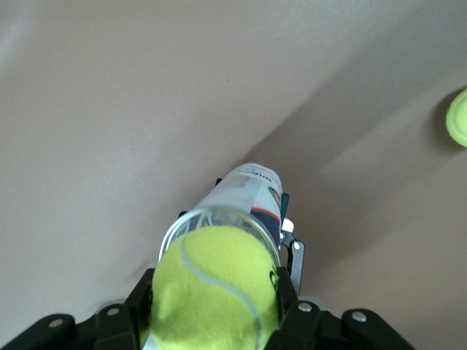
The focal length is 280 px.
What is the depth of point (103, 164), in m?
0.396
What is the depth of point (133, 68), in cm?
34.2
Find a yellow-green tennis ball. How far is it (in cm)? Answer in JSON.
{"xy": [214, 300], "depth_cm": 11.7}
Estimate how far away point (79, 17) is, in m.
0.328
